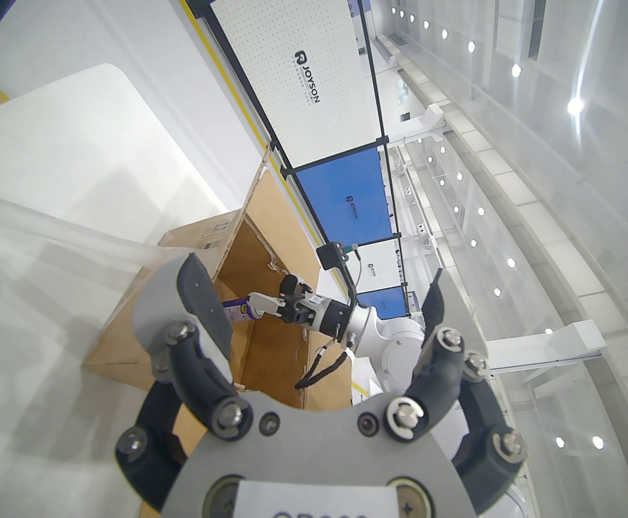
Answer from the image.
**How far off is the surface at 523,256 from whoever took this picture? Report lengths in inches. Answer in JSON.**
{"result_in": 185.9}

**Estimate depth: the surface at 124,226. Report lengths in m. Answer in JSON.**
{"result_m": 0.343}

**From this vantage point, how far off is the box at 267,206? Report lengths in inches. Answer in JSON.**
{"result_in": 17.0}

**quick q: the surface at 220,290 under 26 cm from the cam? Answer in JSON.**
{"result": false}

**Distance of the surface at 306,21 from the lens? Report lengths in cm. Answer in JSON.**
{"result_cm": 163.6}

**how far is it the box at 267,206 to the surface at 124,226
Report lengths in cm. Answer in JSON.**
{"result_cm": 22.5}

